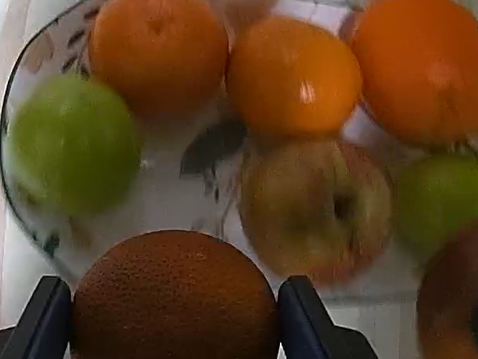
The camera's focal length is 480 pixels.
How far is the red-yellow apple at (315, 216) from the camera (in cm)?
19.1
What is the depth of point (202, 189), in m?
0.236
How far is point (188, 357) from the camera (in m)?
0.095
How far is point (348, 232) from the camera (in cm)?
17.6
